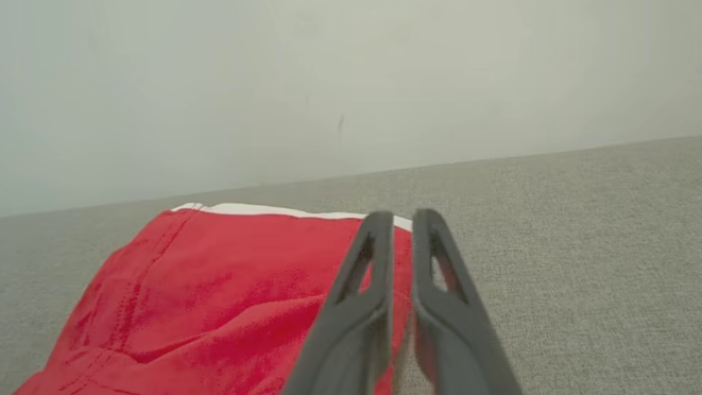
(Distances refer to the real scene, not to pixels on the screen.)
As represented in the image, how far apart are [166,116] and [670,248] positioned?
0.58 metres

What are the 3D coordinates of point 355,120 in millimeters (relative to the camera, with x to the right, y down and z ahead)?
(6, -92, 622)

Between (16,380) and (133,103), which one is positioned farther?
(133,103)

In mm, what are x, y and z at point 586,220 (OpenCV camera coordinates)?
(152, 14, 321)

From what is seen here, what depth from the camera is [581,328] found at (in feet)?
0.80

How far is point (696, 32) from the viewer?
0.50 metres

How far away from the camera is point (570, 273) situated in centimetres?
27.9

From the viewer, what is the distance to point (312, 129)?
63.7 cm

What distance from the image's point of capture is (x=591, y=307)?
25.4 centimetres

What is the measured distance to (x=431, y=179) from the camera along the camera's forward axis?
43.3 centimetres

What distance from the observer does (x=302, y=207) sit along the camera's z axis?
0.43 metres

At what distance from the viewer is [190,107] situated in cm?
65.8

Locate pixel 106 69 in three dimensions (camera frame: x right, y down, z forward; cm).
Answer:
(-28.6, -15.1, 65.8)

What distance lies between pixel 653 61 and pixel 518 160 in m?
0.23

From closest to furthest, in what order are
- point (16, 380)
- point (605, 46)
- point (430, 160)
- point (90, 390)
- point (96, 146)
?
point (90, 390) → point (16, 380) → point (605, 46) → point (430, 160) → point (96, 146)

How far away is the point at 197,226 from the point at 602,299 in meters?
0.22

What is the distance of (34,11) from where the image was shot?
2.117 ft

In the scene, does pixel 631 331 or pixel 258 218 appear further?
pixel 258 218

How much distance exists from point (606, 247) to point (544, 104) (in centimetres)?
31.2

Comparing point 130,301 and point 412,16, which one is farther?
point 412,16

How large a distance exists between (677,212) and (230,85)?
0.50 metres

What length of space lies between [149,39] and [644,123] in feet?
1.87

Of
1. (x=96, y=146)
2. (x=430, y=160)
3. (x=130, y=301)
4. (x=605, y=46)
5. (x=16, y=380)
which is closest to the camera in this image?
(x=130, y=301)
